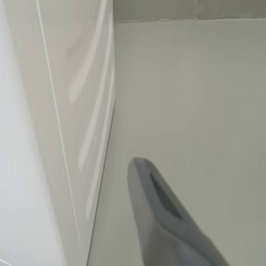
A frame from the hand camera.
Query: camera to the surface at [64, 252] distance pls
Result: Roughly 32.6 cm.
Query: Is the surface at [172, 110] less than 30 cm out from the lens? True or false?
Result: False.
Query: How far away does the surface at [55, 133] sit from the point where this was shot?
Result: Roughly 26.8 cm.
